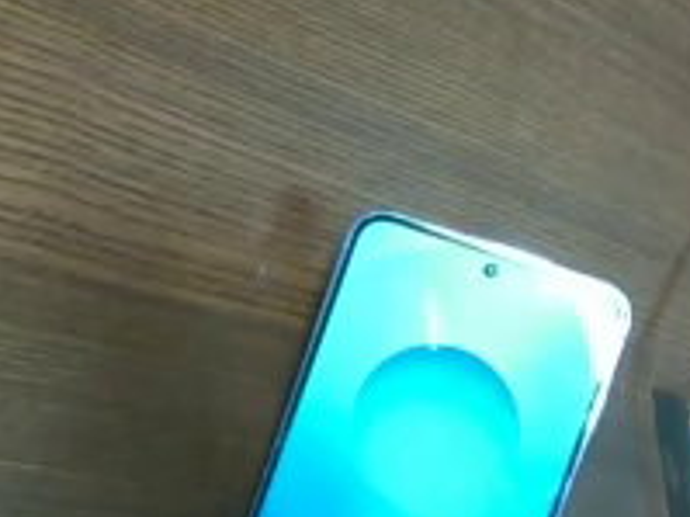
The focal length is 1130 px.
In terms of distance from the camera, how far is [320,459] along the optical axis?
0.920ft

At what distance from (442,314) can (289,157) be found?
54mm

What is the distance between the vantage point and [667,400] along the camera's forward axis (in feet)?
0.922

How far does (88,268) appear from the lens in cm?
25.2

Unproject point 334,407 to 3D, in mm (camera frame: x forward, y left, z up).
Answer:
(281, 3, -37)

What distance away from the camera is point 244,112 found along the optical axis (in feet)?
0.902

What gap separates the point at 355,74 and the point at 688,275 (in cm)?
15.8

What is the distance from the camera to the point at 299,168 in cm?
28.7

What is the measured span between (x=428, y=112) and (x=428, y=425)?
0.086 metres

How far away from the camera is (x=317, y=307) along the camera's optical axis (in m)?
0.295

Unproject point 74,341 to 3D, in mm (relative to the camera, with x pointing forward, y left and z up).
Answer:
(251, 62, -19)

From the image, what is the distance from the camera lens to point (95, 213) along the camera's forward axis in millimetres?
252

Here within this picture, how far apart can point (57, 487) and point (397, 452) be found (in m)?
0.084

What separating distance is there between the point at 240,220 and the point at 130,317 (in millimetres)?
38

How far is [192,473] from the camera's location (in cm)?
27.5

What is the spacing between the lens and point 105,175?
25.3 centimetres

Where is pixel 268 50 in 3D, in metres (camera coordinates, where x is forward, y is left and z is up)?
(0.277, 0.019, 0.050)
